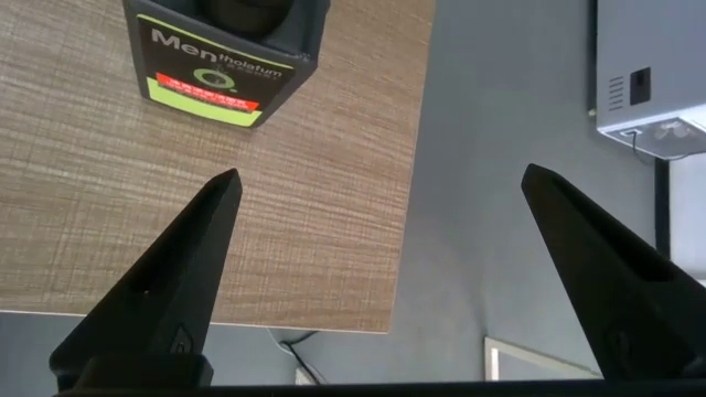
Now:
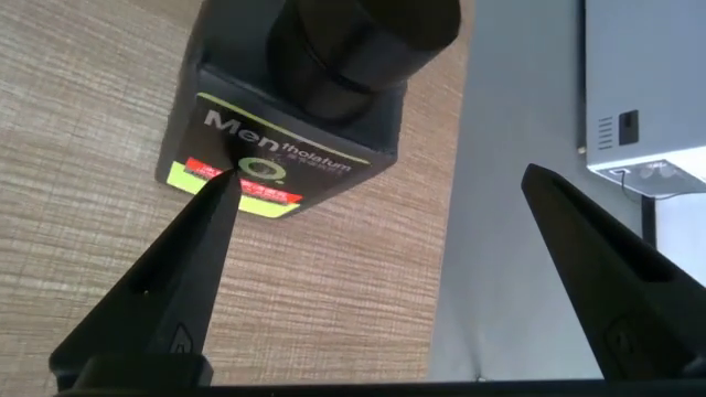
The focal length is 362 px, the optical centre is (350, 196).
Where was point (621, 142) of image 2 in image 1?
[632, 102]
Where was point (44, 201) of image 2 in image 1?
[43, 101]
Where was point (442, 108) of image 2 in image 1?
[410, 36]
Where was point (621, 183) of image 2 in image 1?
[632, 145]
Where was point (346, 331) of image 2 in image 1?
[318, 231]
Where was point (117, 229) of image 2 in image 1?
[107, 129]
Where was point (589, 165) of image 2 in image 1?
[599, 128]
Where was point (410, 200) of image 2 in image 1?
[379, 119]
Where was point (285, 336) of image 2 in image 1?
[261, 231]
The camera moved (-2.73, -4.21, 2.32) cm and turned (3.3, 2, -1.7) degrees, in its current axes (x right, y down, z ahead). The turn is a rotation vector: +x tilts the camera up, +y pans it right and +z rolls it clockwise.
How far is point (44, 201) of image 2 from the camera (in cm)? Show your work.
Match in image 1: (43, 101)
Lens distortion: small
Corrected for the turn = (43, 101) rotated by (-3.3, -2, 1.7) degrees = (28, 111)
Shift in y = 111 - 201 = -90 px
Pixels from centre = 111 - 196 = -85 px
Depth = (focal length * move down - pixels from centre * move ahead) / shift = (362 * (-4.21) - (-85) * 2.32) / (-90) = (-1524.02 - (-197.2)) / (-90) = -1326.82 / (-90) = 14.7 cm
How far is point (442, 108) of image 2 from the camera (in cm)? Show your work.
Match in image 1: (410, 36)
Lens distortion: small
Corrected for the turn = (410, 36) rotated by (-3.3, -2, 1.7) degrees = (400, 63)
Shift in y = 63 - 108 = -45 px
Pixels from centre = 63 - 196 = -133 px
Depth = (focal length * move down - pixels from centre * move ahead) / shift = (362 * (-4.21) - (-133) * 2.32) / (-45) = (-1524.02 - (-308.56)) / (-45) = -1215.46 / (-45) = 27.0 cm
